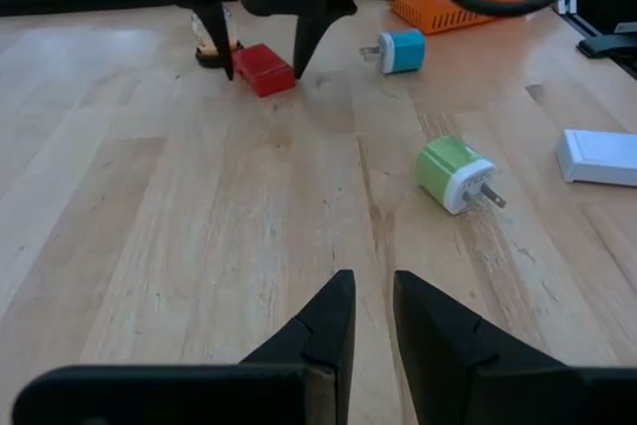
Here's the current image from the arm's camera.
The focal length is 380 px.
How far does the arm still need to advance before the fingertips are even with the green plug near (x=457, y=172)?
9.9 cm
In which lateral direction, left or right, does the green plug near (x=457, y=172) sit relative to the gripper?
right
